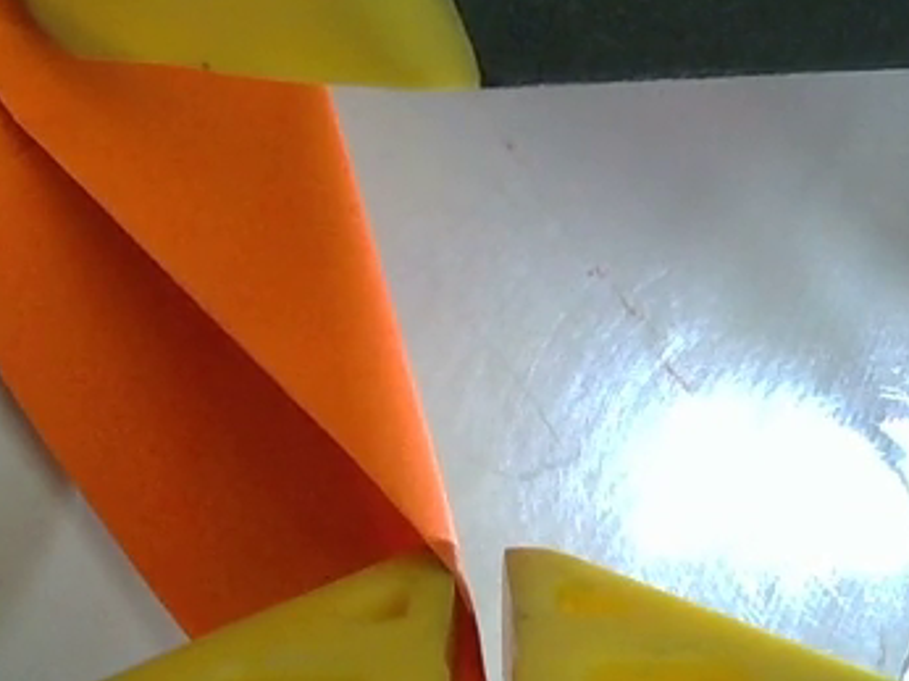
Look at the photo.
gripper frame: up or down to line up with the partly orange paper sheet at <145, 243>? Go up.
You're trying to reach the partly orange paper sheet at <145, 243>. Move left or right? Left for the partly orange paper sheet at <145, 243>.
